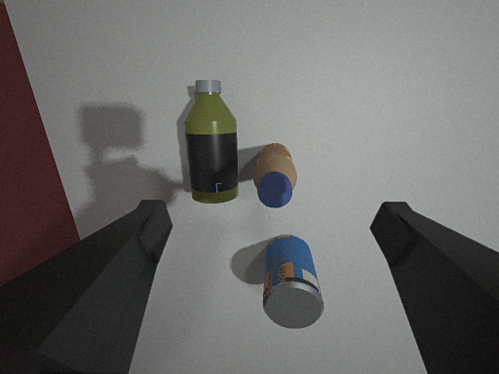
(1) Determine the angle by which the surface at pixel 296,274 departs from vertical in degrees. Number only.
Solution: 0
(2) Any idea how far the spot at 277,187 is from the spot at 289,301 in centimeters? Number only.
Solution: 16
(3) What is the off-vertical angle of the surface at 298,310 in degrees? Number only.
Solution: 90
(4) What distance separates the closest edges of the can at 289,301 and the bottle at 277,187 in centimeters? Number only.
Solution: 10
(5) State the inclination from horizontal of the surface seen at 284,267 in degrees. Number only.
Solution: 90
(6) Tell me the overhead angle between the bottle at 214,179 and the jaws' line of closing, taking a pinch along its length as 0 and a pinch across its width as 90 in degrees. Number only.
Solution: 90
